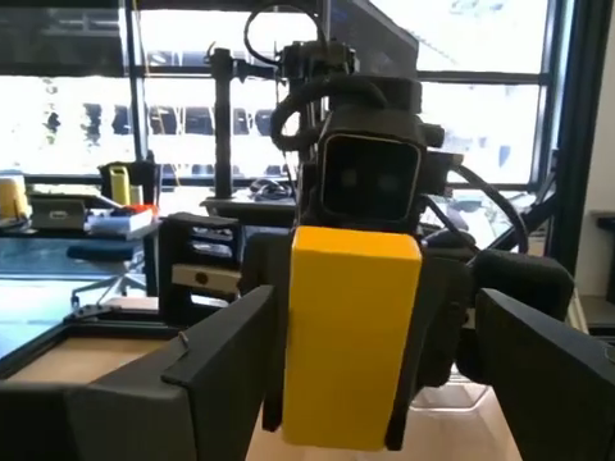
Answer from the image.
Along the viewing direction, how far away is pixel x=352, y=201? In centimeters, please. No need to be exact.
It's about 20 centimeters away.

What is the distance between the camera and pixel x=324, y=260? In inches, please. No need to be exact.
4 inches, roughly.

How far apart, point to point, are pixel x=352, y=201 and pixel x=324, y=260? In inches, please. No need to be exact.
Estimated: 4 inches.

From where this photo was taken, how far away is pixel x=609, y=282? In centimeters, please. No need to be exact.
About 309 centimeters from the camera.

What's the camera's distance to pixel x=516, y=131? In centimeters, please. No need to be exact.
About 319 centimeters from the camera.

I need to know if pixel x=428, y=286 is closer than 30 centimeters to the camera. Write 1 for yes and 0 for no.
1

